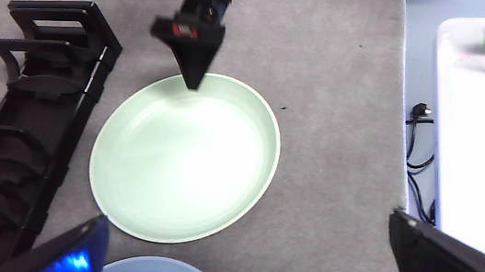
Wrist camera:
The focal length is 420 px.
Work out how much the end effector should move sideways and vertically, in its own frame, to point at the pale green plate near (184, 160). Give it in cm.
7.2cm to the left, 10.5cm down
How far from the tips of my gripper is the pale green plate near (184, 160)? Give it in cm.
33.6cm
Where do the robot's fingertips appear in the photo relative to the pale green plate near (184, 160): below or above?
below
